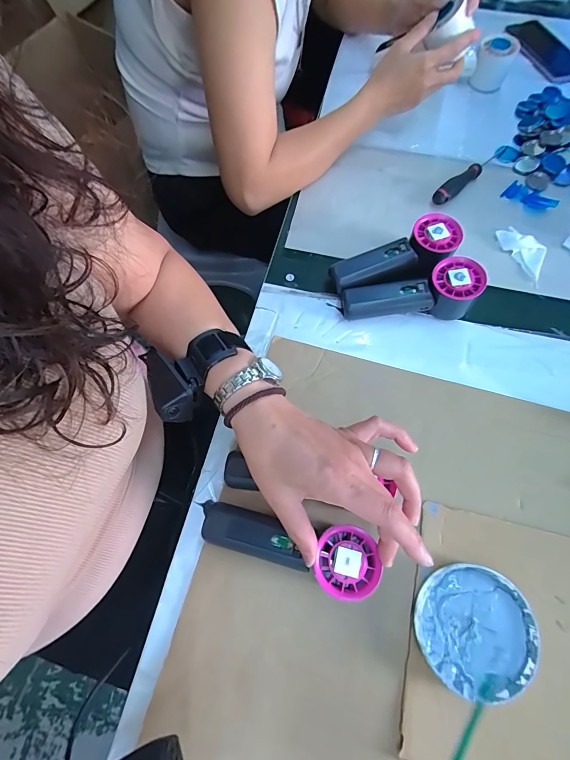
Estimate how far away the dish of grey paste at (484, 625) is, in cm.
32.2
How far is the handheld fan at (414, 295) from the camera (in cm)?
42.7
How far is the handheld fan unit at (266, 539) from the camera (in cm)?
32.8
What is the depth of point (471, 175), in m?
0.509
